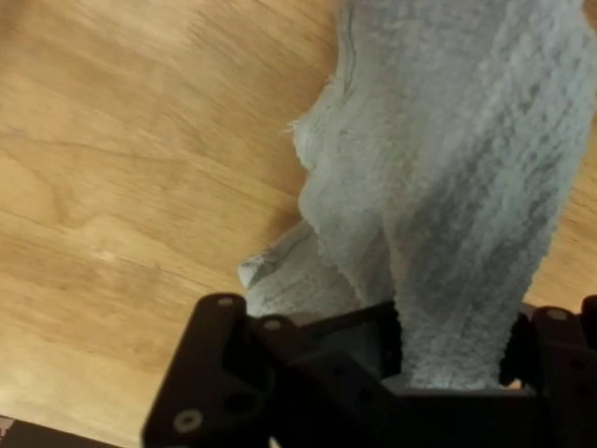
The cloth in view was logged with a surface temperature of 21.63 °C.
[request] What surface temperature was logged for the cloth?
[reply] 21.63 °C
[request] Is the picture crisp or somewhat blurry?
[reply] Somewhat blurry
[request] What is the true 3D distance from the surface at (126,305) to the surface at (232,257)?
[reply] Close to 75 mm.
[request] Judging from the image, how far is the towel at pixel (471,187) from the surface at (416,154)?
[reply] 16 mm
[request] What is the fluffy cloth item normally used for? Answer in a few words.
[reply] Drying or wiping things
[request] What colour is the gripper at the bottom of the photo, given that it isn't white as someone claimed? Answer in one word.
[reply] Black
